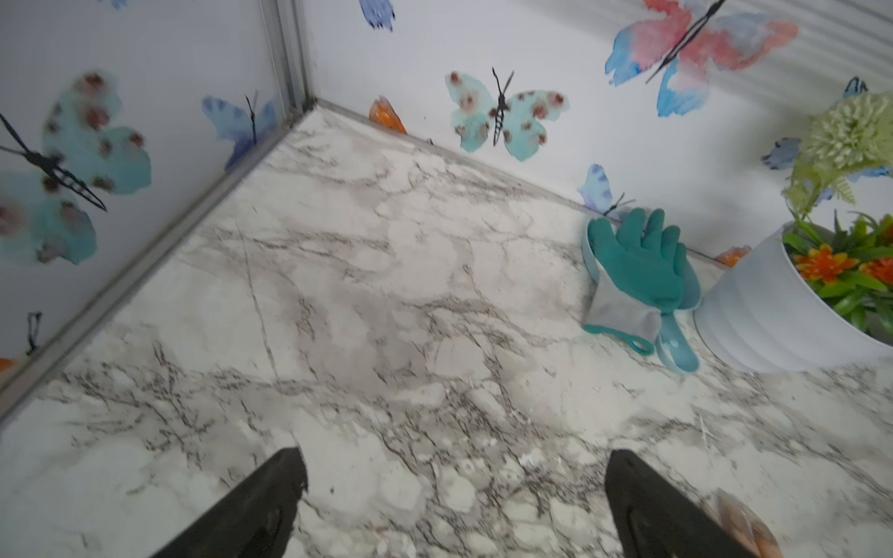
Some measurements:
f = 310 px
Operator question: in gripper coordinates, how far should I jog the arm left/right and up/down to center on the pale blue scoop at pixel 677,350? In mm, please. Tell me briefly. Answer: Shift 214 mm to the right and 97 mm down.
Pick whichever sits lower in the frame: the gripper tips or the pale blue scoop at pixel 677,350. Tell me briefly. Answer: In the frame, the gripper tips appear lower than the pale blue scoop at pixel 677,350.
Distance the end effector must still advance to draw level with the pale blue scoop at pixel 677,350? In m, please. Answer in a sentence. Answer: The along-axis distance from the fingertips to the pale blue scoop at pixel 677,350 works out to 0.173 m.
